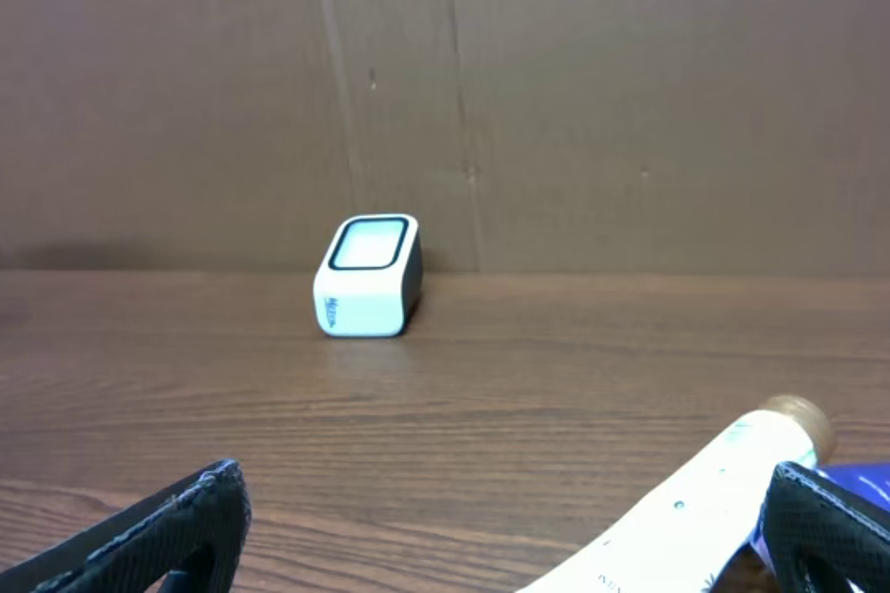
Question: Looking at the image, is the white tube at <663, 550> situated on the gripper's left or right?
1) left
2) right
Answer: 2

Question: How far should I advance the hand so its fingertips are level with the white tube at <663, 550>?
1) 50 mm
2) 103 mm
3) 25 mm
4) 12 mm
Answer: 2

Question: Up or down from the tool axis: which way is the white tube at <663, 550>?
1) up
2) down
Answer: 2

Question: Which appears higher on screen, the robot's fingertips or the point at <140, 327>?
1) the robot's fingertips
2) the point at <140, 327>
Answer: 2

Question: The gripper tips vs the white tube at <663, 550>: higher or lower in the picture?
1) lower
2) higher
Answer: 2

